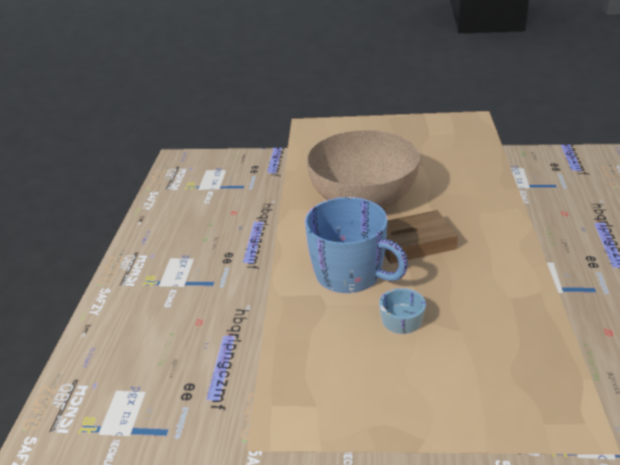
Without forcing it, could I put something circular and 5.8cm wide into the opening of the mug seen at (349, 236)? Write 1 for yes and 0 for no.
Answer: 1
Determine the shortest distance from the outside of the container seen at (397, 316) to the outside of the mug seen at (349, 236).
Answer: Approx. 1.5cm.
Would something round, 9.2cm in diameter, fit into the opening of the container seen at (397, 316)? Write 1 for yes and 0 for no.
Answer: 0
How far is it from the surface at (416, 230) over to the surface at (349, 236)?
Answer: Approx. 8.6cm.
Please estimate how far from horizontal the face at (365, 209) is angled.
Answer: Approx. 89°.
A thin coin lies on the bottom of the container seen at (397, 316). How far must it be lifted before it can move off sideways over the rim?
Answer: Approx. 1.9cm.
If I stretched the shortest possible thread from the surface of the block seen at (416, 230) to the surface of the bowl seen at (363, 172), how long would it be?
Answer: Approx. 2.5cm.
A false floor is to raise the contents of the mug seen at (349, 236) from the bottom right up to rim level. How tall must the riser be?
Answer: Approx. 7.4cm.
